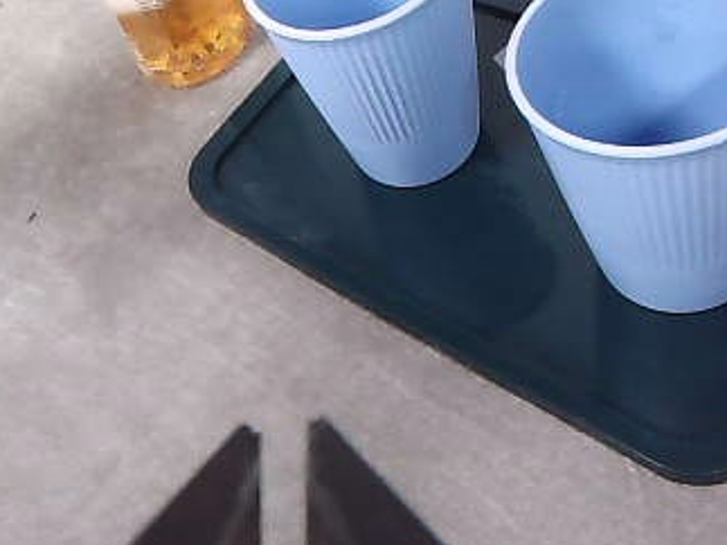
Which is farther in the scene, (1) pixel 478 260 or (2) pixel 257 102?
(2) pixel 257 102

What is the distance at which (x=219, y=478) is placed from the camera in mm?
105

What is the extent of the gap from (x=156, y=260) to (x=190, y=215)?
0.026m

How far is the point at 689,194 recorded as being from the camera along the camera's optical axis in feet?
0.970

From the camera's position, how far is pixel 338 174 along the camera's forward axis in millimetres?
443

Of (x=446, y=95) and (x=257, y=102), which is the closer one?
(x=446, y=95)

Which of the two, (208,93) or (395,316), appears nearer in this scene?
(395,316)

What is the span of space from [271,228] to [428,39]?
0.121 metres

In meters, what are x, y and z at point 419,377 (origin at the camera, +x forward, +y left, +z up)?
(0.386, -0.021, -0.039)

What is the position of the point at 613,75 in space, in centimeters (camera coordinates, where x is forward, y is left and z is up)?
(35.2, -8.5, 6.8)

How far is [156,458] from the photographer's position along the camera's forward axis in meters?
0.399

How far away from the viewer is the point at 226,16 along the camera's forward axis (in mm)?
482

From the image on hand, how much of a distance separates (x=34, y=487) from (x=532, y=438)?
0.199m

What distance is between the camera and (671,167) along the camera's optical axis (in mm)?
282

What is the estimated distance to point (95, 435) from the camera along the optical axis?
0.412 metres

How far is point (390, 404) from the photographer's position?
0.384 metres

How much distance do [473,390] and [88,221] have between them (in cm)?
20.8
